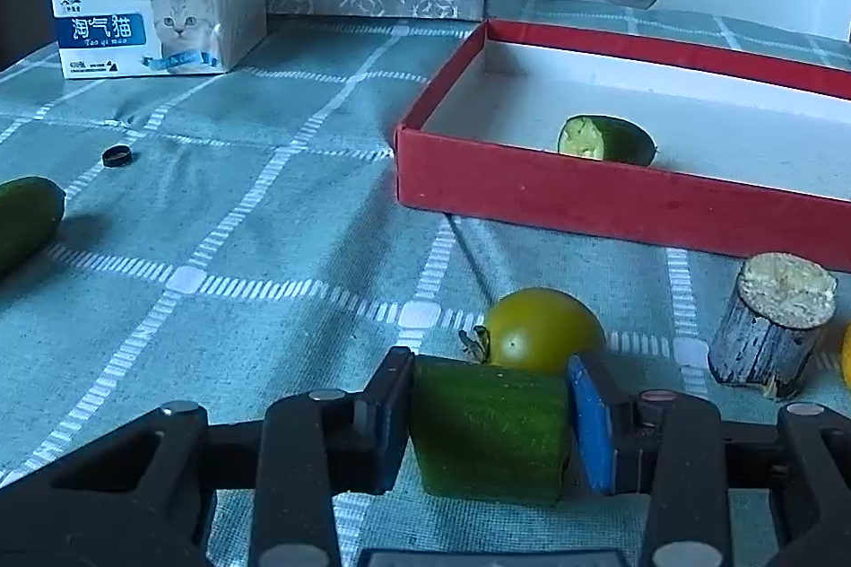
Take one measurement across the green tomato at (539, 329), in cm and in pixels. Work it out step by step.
True size ≈ 3.4 cm
Endpoints: (484, 321), (604, 339)
Apparent size = √((604 - 484)² + (339 - 321)²) = 121 px
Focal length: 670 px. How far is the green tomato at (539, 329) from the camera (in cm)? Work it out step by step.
Distance = focal length · true size / apparent size = 670 · 3.4 / 121 = 18.8 cm
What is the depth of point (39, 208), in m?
0.227
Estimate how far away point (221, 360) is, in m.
0.192
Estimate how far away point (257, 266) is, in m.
0.236
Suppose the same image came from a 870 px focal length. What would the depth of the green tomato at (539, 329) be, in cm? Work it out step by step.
Distance = focal length · true size / apparent size = 870 · 3.4 / 121 = 24.4 cm
